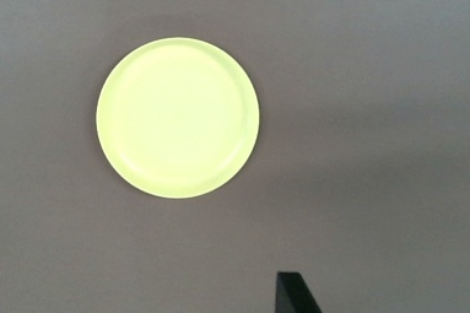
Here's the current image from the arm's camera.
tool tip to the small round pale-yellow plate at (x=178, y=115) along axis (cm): 38.8
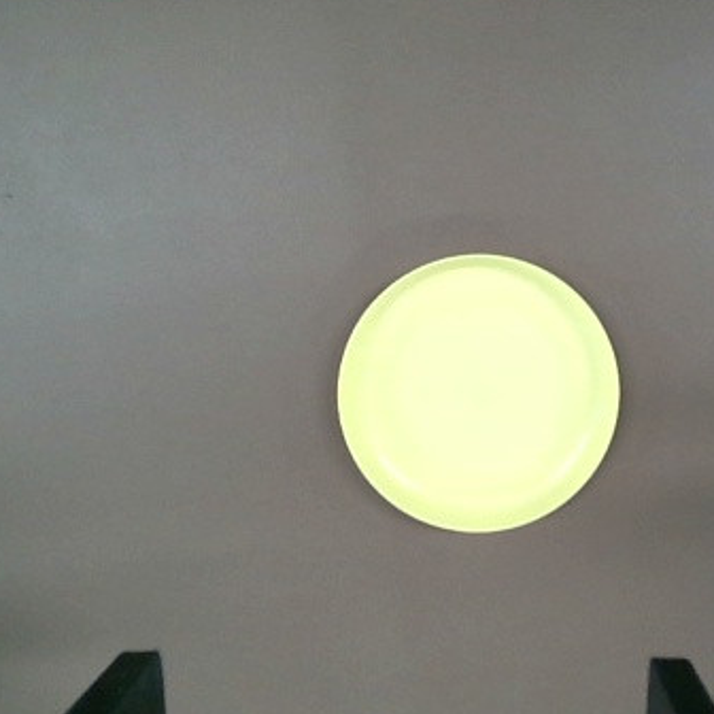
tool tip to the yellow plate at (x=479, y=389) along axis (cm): 38.8
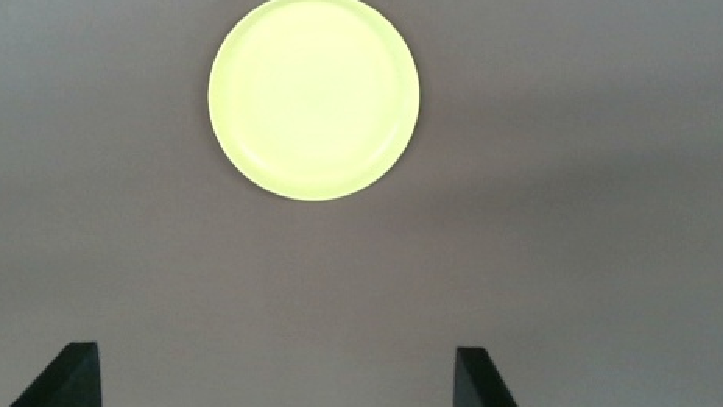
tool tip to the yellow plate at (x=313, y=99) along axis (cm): 38.2
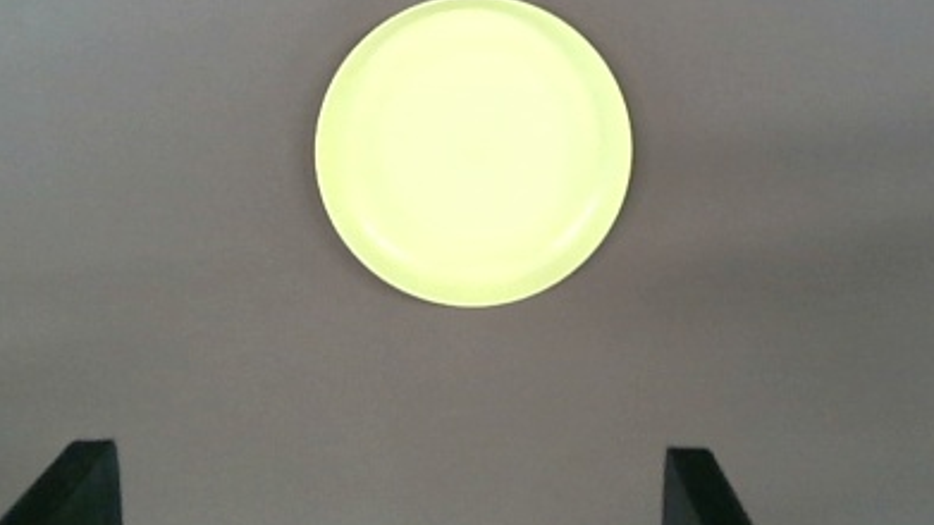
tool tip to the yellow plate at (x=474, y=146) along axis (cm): 38.8
